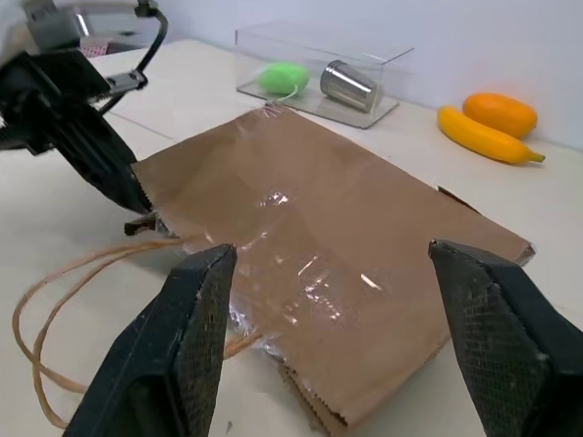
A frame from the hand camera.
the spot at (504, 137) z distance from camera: 52.3 centimetres
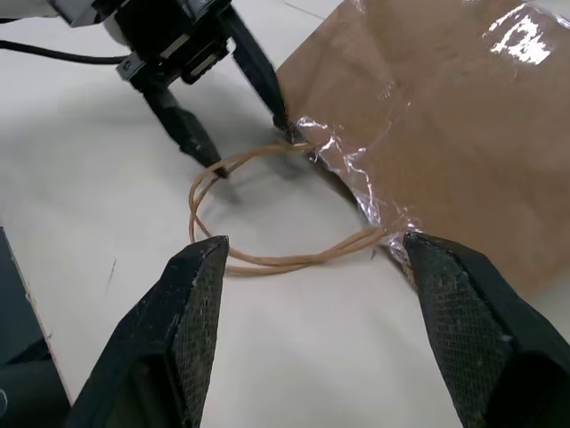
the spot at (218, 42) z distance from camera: 21.1 centimetres
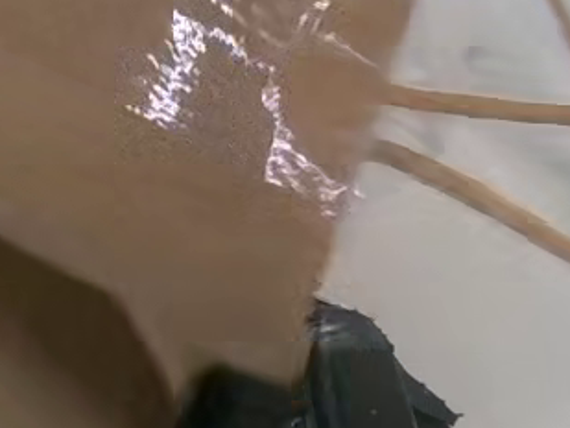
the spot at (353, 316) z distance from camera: 8.0 centimetres
